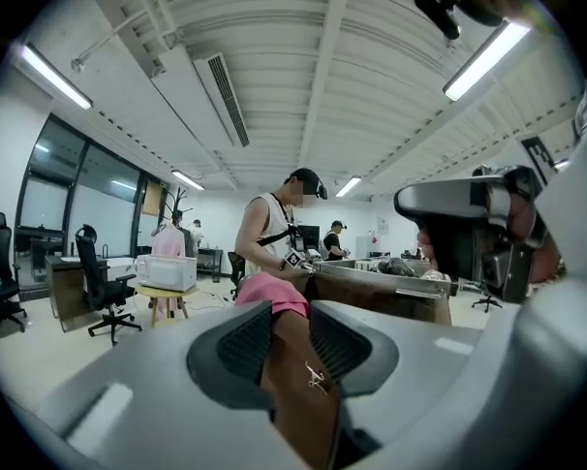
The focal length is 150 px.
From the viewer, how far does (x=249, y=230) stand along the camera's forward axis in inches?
24.15

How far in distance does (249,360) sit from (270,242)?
0.59 m

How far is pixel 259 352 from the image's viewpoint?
77 mm

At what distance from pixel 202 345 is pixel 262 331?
4.3 cm

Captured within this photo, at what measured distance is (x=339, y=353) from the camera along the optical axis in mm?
67

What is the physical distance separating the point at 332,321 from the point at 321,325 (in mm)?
14

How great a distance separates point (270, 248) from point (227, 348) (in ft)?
1.97

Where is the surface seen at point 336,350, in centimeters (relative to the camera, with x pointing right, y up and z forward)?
(2.5, -6.6, 7.0)

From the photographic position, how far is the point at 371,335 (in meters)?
0.05

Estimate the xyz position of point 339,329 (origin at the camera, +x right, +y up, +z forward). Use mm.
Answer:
(24, -50, 68)

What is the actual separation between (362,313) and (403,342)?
0.103ft

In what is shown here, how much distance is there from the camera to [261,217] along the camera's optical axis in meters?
0.64

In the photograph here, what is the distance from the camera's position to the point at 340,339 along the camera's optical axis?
67 mm

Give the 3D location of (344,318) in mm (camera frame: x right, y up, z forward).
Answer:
(28, -46, 72)

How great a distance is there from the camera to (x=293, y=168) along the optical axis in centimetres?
315.0

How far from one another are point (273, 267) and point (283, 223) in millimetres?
223

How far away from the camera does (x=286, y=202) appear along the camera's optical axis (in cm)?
75.6

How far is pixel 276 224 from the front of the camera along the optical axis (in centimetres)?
67.3
